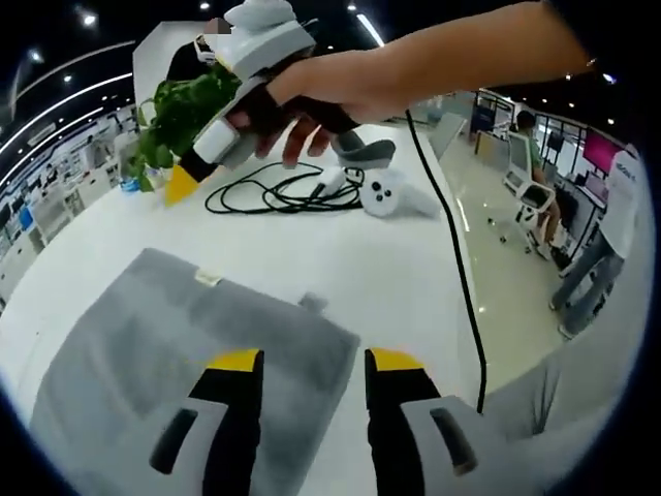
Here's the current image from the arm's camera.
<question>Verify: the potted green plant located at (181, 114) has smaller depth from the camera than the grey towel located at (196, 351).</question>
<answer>nope</answer>
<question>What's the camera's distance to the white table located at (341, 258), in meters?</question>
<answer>0.261 m</answer>
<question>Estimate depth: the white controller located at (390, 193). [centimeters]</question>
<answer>31.5 cm</answer>
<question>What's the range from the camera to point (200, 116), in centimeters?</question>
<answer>31.1 cm</answer>
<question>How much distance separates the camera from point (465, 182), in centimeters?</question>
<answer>266.2 cm</answer>
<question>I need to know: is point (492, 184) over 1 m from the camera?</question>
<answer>yep</answer>
